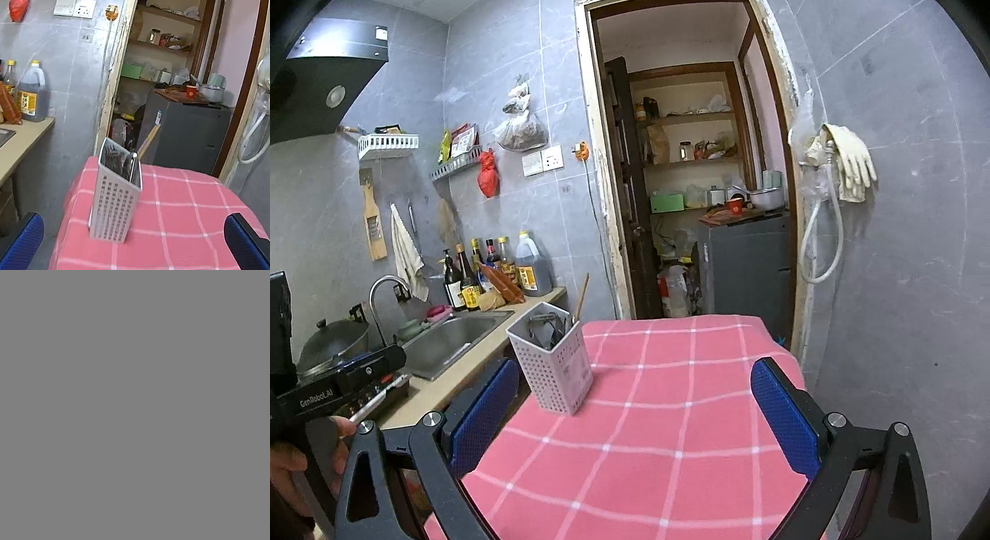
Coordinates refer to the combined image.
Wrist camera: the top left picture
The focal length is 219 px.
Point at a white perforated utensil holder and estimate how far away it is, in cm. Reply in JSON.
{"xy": [115, 203], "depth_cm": 35.3}
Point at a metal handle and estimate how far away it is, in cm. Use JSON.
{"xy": [131, 165], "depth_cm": 42.3}
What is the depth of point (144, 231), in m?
0.442
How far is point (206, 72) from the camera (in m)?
1.932
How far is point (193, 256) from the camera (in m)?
0.388
